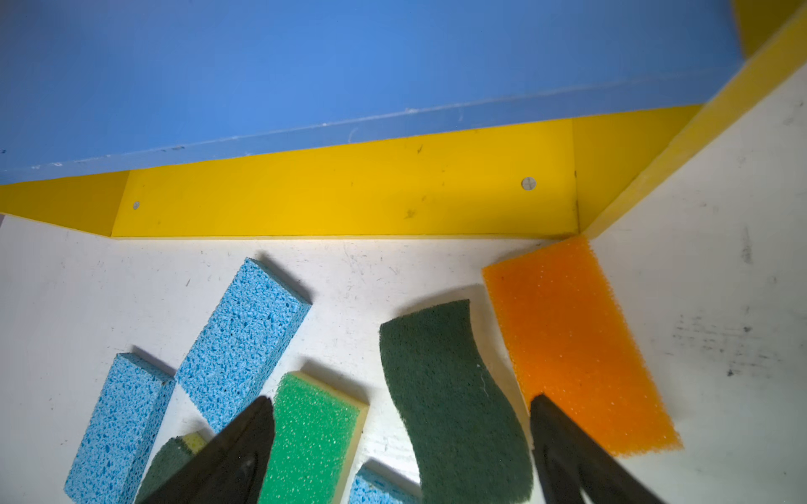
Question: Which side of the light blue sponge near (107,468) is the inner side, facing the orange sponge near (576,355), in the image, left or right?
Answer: right

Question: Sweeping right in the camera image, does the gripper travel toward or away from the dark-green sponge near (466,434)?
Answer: toward

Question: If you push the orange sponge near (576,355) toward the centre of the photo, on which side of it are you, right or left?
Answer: right

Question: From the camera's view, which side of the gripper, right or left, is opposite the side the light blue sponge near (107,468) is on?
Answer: right

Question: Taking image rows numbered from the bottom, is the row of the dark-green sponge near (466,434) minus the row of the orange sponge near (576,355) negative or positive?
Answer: negative

